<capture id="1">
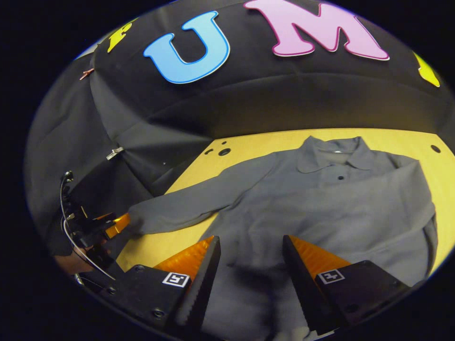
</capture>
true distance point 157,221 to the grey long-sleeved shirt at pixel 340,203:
463 millimeters
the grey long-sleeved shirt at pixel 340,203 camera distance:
220 millimeters
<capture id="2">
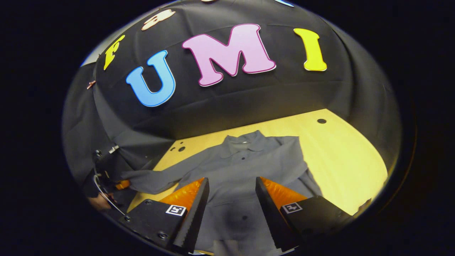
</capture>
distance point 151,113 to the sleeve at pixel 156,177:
419 millimeters
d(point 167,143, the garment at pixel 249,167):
654 millimeters
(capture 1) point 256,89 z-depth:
414 millimeters
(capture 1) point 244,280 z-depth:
178 millimeters
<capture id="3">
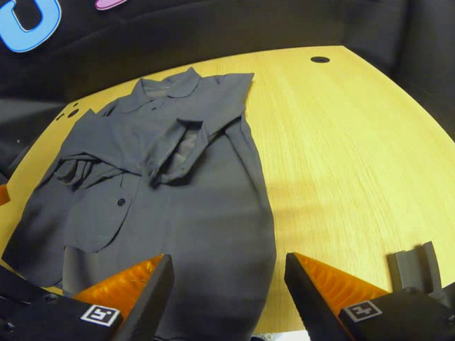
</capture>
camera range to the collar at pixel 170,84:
575 millimeters
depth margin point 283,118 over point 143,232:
111 millimeters
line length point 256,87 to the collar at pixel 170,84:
260 millimeters
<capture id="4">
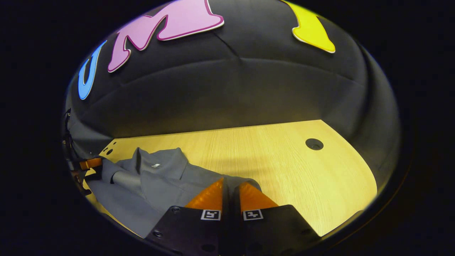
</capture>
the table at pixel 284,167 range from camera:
199 millimeters
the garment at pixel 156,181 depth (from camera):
176 millimeters
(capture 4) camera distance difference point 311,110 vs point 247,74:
77 millimeters
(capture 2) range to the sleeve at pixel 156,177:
447 millimeters
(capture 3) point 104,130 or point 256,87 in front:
Point 104,130
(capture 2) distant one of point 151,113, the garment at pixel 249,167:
Point 151,113
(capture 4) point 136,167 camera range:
227 millimeters
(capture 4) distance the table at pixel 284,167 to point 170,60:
360 millimeters
